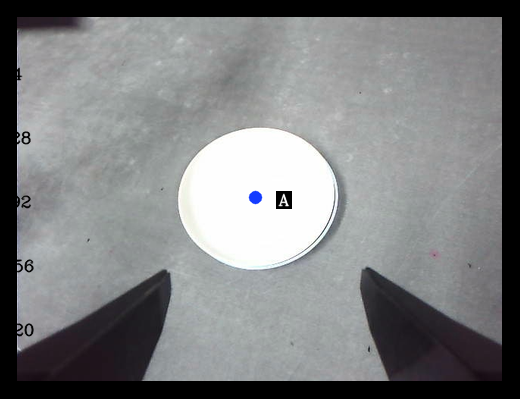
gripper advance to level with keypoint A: 33 cm
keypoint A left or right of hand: left
